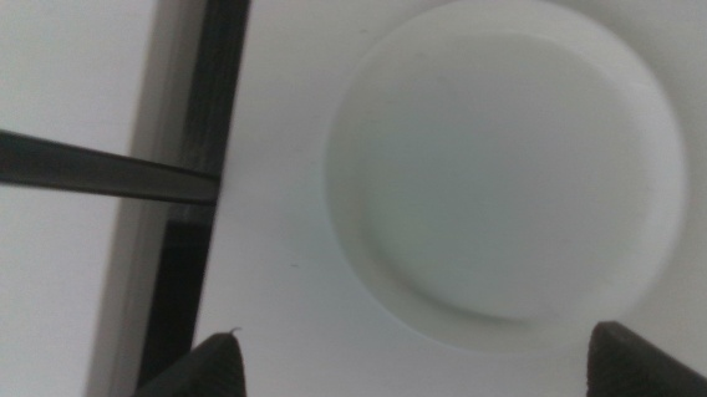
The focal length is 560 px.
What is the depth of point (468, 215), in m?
0.302
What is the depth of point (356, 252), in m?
0.294
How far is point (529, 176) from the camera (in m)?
0.301
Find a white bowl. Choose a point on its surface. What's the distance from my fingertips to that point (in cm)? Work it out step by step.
Where the fingertips would meet: at (422, 362), depth ≈ 11.9 cm
White bowl: at (503, 174), depth ≈ 30.2 cm
Ahead = object depth − fingertip depth = 30.2 − 11.9 = 18.3 cm
Right of the fingertips ≈ 4.9 cm
Down from the fingertips ≈ -5.7 cm
Total distance = √(ahead² + right² + down²) = √(18.3² + 4.9² + (-5.7)²) = 19.8 cm
